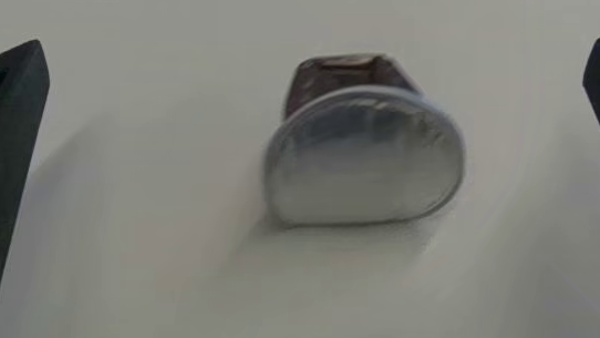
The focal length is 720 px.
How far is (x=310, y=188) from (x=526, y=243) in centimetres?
4.9

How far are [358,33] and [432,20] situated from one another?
0.019 m

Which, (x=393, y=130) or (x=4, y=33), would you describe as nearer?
(x=393, y=130)

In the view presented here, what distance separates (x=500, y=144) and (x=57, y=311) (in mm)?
98

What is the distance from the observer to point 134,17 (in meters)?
0.174

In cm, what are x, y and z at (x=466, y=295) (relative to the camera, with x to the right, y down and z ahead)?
(3.2, 2.4, 14.1)

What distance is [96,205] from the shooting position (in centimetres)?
14.7

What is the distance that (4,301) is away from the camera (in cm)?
13.6

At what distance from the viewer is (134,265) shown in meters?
0.141

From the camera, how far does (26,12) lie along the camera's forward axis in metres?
0.173

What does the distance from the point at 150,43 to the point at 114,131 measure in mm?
26

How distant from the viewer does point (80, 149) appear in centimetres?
15.4

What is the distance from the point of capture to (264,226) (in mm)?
147

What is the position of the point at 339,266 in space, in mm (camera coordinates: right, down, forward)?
(7, 19, 143)

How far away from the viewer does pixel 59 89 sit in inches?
6.37

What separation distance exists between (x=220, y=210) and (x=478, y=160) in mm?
56

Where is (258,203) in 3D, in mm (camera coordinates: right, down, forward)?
(-9, 7, 149)

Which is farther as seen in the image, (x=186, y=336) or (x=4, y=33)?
(x=4, y=33)

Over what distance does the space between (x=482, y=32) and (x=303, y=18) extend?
0.144 feet

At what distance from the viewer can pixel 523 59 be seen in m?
0.171
